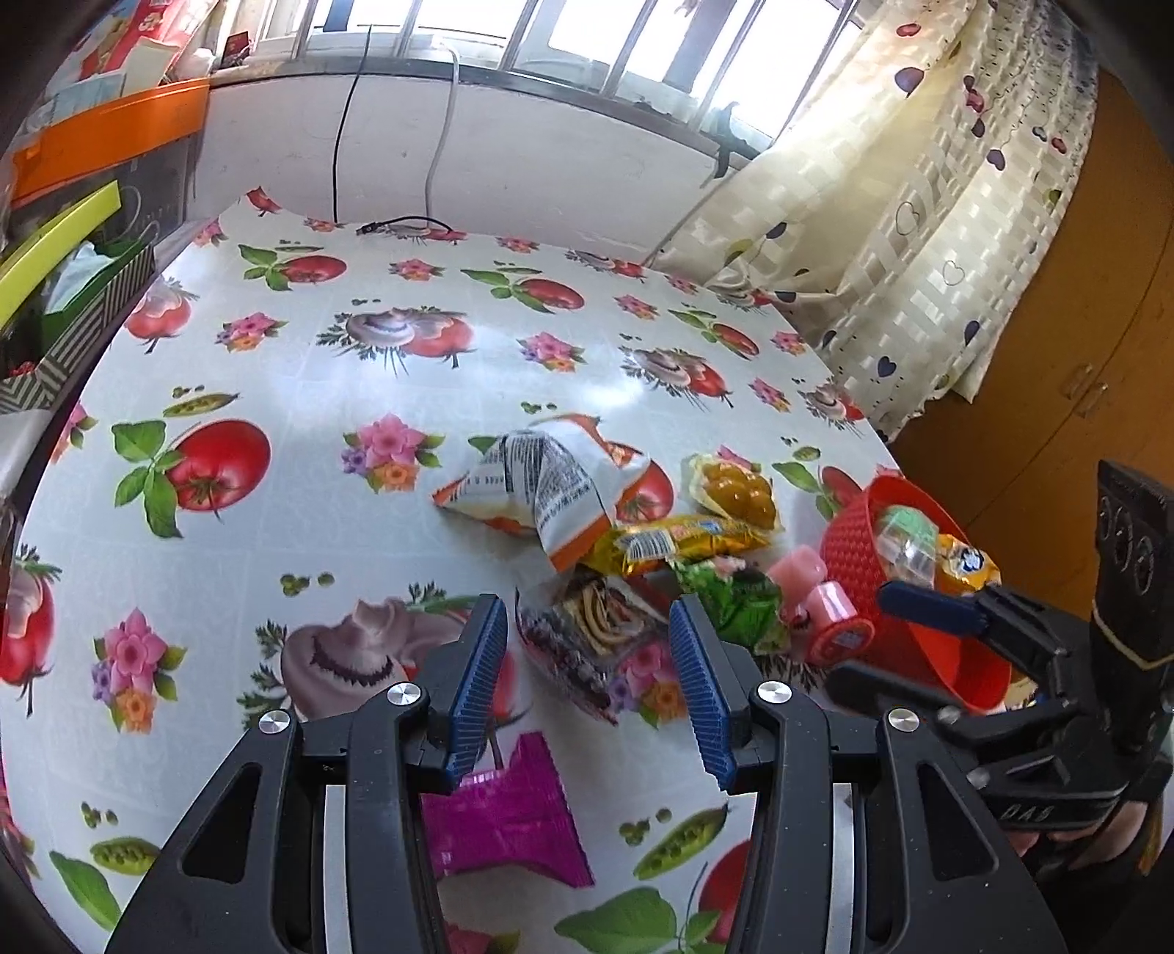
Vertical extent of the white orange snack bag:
2.4 inches
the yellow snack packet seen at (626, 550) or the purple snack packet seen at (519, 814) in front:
the purple snack packet
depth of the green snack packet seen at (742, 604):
8.0 inches
